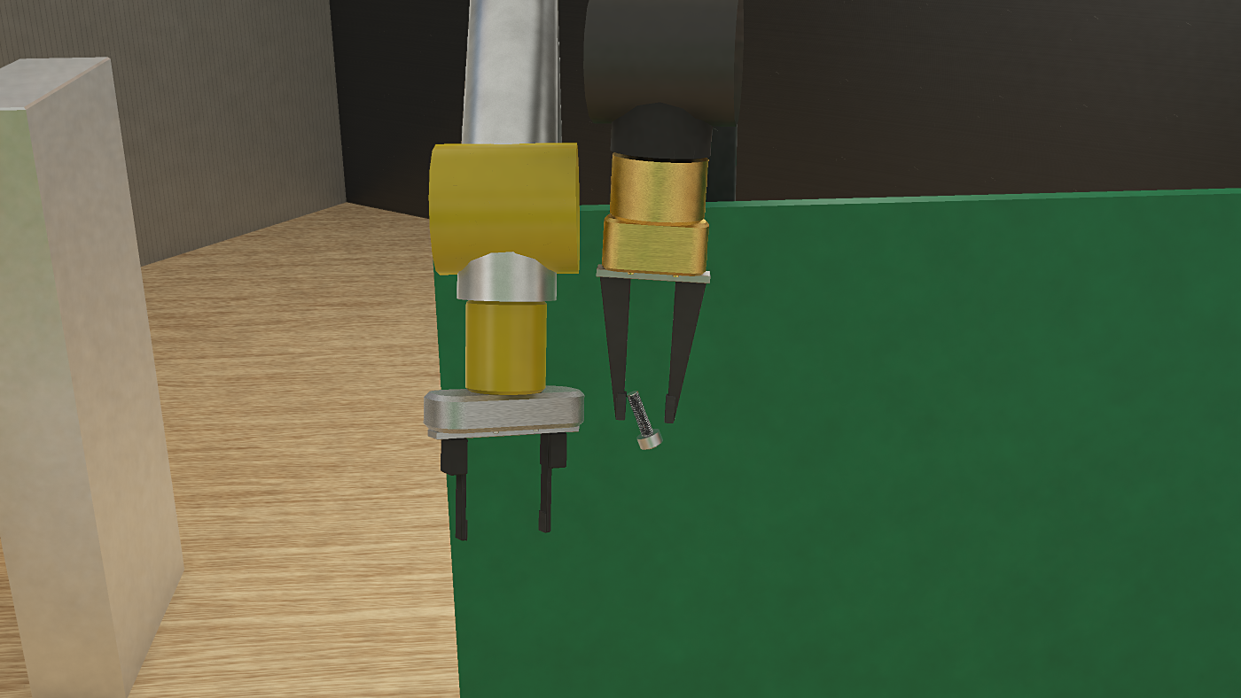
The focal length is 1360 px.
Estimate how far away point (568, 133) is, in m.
5.452
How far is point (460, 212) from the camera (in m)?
1.010
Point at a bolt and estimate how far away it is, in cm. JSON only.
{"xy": [648, 433], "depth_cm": 106.9}
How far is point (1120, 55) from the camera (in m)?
4.160
